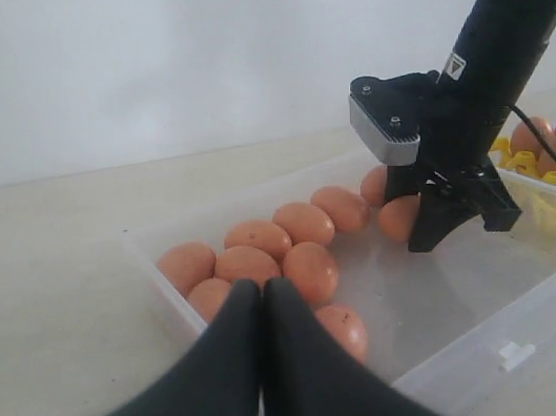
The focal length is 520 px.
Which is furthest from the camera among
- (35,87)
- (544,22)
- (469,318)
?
(35,87)

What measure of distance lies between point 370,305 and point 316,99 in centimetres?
35.4

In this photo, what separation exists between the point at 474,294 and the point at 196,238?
206 millimetres

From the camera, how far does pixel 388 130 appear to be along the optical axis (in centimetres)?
31.3

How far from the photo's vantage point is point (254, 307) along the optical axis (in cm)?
10.1

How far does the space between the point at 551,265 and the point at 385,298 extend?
133mm

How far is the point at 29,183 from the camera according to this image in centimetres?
58.2

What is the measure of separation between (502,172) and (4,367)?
0.40m

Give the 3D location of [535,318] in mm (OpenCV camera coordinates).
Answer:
(144, 62, 298)

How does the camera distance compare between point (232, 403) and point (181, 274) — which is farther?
point (181, 274)

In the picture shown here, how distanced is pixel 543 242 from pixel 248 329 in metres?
0.39

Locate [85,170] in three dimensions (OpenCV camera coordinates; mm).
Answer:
(-224, -43, 597)

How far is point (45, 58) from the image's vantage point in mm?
518

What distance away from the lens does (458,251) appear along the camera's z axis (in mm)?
426

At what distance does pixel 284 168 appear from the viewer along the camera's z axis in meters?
0.59

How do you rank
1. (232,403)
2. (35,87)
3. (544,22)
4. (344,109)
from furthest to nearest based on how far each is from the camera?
(344,109) > (35,87) > (544,22) > (232,403)

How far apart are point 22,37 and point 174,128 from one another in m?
0.18

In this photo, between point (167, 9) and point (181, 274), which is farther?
point (167, 9)

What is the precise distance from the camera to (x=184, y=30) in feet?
1.82

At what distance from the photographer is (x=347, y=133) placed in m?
0.68

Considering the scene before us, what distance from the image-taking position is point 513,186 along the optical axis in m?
0.42

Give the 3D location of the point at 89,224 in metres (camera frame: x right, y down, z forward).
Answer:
(-0.183, 0.016, 0.498)

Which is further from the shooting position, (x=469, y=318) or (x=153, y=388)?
(x=469, y=318)
